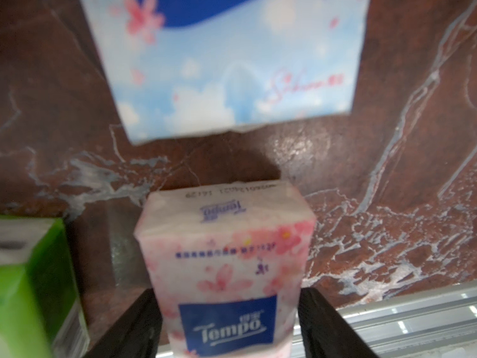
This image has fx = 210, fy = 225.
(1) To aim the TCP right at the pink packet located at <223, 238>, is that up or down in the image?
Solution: up
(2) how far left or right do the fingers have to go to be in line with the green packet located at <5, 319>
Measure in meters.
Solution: left: 0.065m
